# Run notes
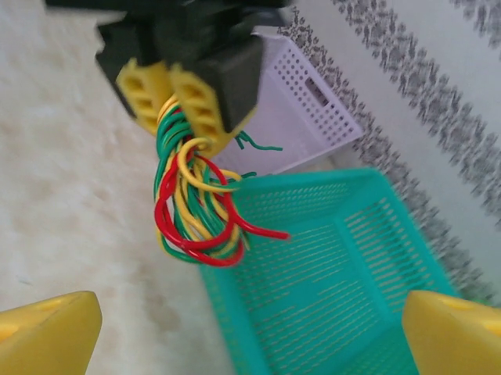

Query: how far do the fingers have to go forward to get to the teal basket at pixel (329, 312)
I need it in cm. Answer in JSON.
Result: {"estimate_cm": 24}
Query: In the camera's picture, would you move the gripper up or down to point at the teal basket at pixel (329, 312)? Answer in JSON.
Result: {"estimate": "down"}
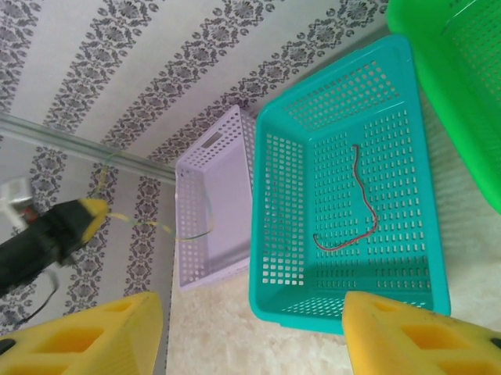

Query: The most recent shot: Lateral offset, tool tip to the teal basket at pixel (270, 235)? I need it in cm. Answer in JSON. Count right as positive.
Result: {"right_cm": 3}
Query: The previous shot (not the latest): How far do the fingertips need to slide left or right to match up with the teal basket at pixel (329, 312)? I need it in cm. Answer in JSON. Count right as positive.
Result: {"right_cm": 11}
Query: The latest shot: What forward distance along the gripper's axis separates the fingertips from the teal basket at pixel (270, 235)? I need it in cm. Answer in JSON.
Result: {"estimate_cm": 34}
